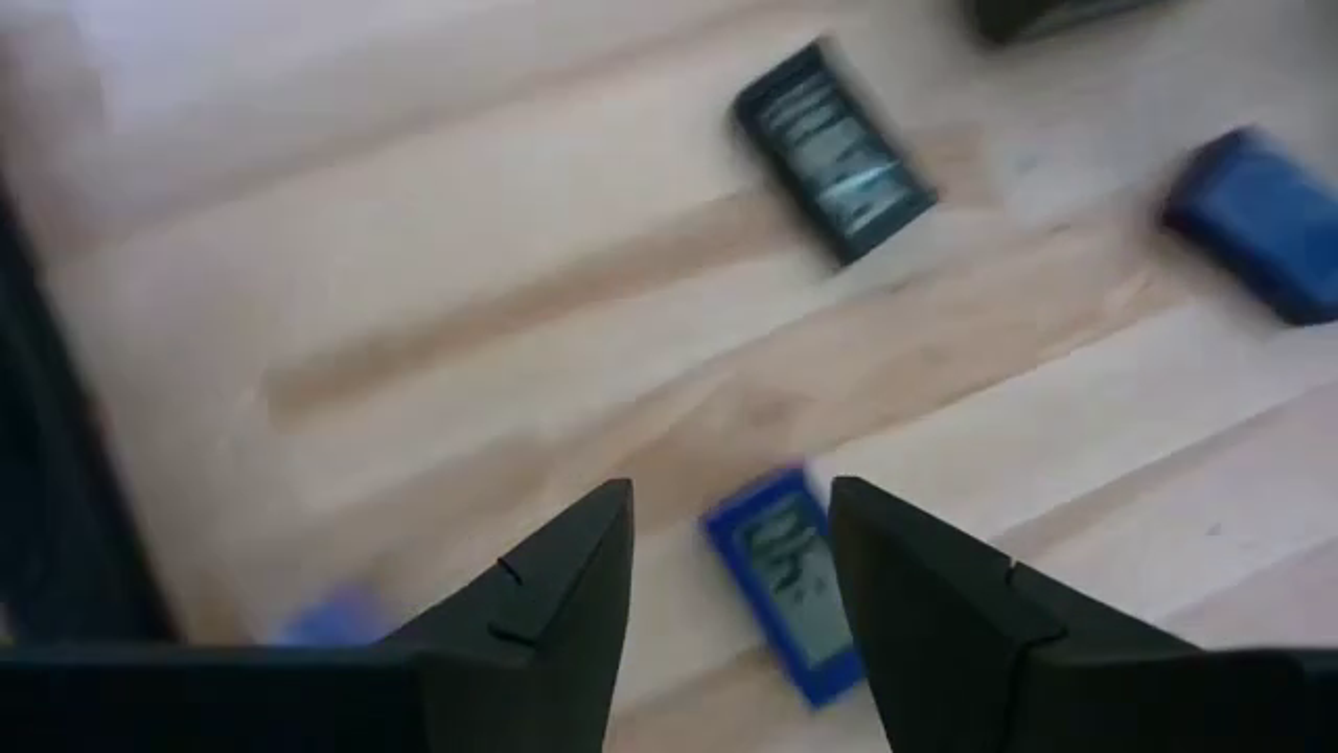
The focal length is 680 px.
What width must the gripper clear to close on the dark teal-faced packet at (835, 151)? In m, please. Around 0.033 m
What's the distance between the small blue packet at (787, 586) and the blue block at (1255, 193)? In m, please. Around 0.190 m
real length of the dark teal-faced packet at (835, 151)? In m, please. Around 0.061 m
